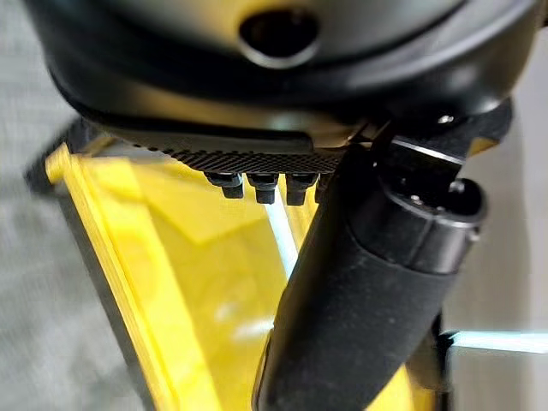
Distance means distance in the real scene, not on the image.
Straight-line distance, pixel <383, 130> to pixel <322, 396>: 8 centimeters.
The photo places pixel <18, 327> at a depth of 43 centimeters.
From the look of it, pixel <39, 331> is 45 centimeters from the camera.
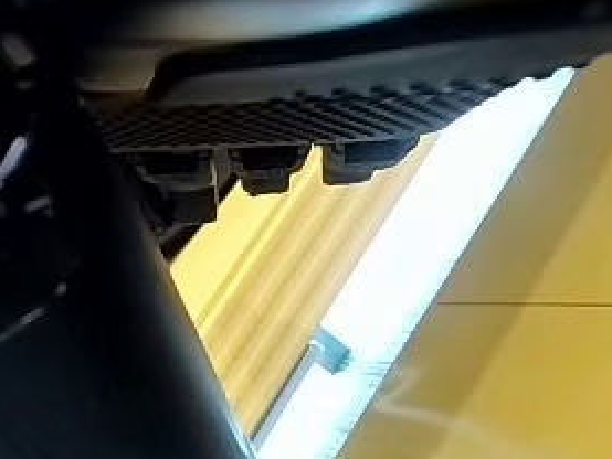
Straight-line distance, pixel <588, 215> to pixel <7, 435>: 76 centimeters.
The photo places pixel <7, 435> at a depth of 5 centimeters.
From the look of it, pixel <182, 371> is 6 centimeters from the camera.
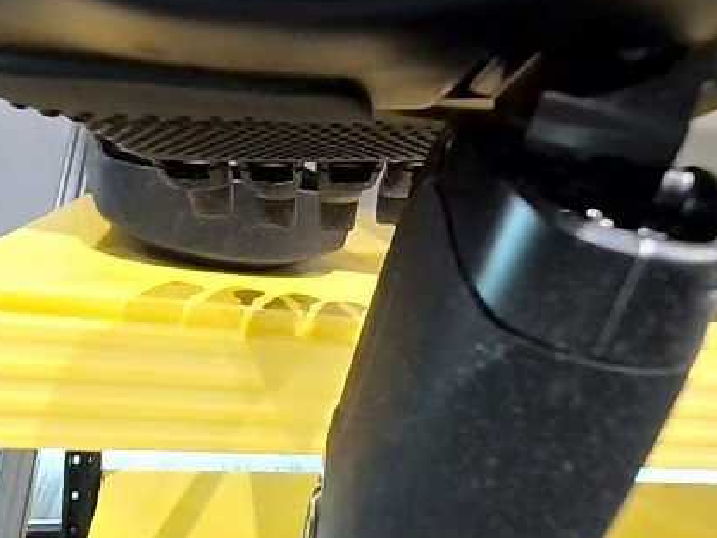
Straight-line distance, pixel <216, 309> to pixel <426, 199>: 15 centimeters.
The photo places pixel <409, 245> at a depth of 7 centimeters.
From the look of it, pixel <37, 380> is 18 centimeters from the camera.
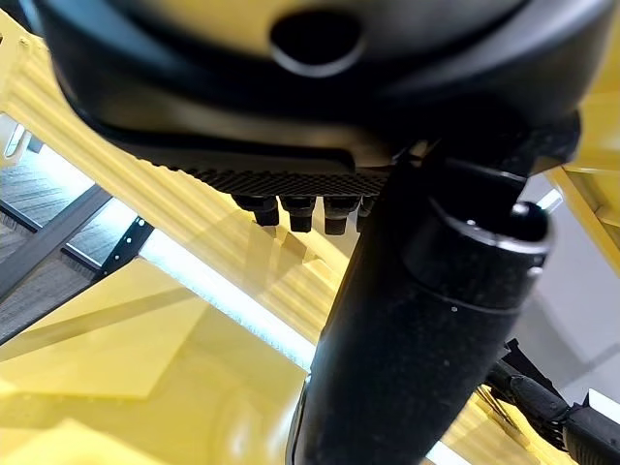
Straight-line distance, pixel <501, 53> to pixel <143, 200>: 23 centimeters.
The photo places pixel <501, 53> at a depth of 4 centimeters.
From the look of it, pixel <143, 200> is 21 centimeters from the camera.
